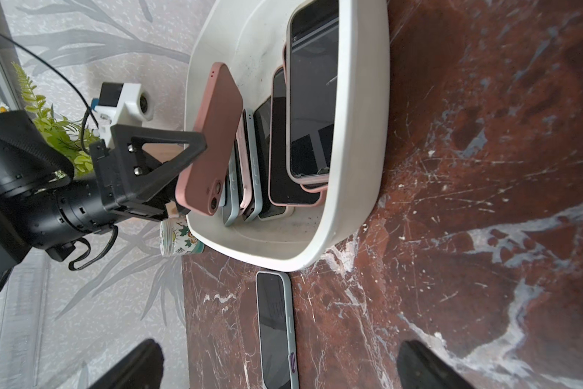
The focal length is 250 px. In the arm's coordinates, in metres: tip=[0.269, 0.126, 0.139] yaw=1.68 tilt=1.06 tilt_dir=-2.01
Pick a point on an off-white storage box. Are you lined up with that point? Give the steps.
Off-white storage box: at (363, 137)
Going straight down, the gripper lands at: (446, 289)
Offset right in the picture: about -0.023 m
Offset up in the picture: about 0.092 m
Picture right, in the arm's axes = (cos(yaw), sin(yaw)) = (cos(1.68), sin(1.68)) = (-0.109, 0.994)
Picture up, in the arm's axes = (-sin(yaw), cos(yaw)) = (-0.994, -0.109)
Move = offset right * picture right + offset up * picture up = -0.023 * (-0.109, 0.994) + 0.092 * (-0.994, -0.109) = (-0.089, -0.033) m
Goal = tip + move = (0.269, 0.126) + (-0.089, -0.033) = (0.180, 0.093) m
Length of the move = sqrt((-0.089)^2 + (-0.033)^2) = 0.095 m
Lined up (within 0.02 m)? 0.095 >= 0.02, so no
